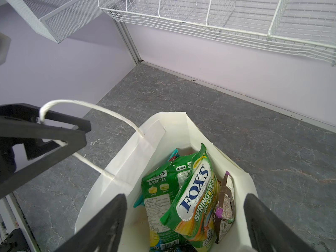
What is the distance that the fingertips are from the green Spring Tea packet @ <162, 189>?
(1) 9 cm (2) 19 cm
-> 2
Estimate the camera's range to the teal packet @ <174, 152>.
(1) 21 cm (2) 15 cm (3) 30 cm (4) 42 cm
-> 3
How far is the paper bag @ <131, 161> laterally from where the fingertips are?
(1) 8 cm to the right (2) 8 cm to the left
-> 2
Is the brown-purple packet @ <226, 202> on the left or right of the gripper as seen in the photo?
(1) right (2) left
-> 1
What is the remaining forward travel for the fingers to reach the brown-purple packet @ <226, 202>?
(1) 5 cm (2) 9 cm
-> 2
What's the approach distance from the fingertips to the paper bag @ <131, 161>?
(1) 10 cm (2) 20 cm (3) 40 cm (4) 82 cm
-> 1
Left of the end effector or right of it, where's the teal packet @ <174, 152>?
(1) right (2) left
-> 2
